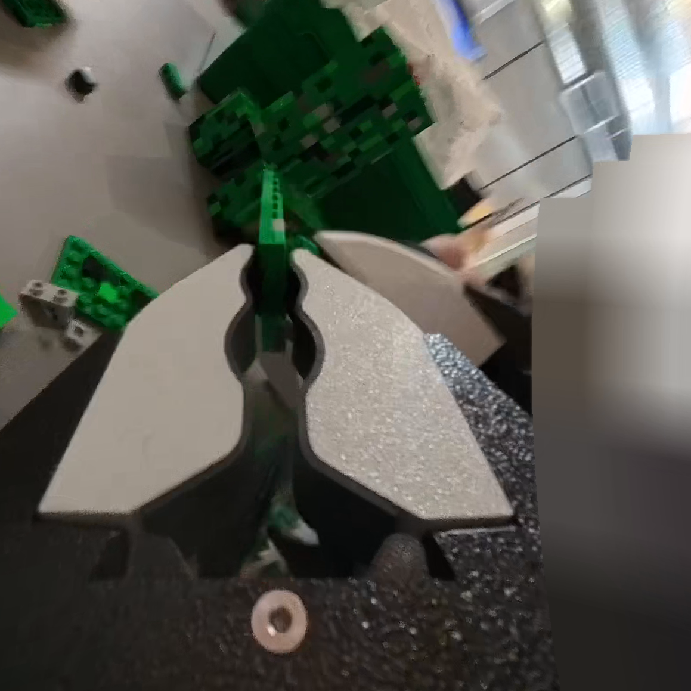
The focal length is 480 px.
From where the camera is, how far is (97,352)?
84mm

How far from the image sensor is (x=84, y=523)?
0.06 meters

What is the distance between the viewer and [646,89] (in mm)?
4737

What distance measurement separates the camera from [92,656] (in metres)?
0.05

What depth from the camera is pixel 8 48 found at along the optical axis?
18.1 cm

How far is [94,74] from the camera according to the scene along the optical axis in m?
0.23

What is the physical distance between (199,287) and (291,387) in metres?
0.06

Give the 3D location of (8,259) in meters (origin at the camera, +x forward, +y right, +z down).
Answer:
(0.143, -0.113, -0.029)

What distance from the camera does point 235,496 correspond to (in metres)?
0.07

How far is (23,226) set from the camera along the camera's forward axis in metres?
0.15

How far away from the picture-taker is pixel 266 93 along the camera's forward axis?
37.1 cm

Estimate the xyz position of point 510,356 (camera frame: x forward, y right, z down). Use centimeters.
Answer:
(20.2, 6.2, 0.2)

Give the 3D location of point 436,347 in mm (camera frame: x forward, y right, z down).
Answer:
(96, 16, -1)
